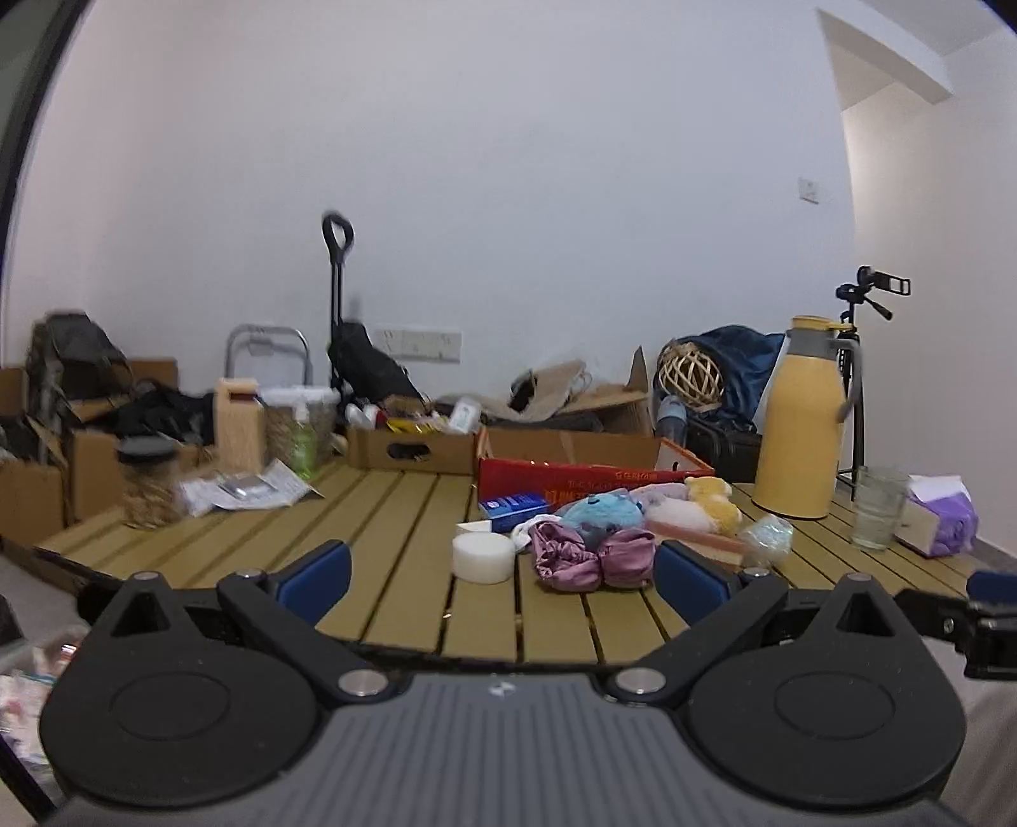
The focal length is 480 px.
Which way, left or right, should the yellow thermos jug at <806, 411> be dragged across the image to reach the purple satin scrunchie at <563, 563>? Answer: left
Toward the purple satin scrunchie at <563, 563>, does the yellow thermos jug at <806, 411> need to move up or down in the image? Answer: down
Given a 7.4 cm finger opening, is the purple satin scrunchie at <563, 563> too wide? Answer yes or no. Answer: no
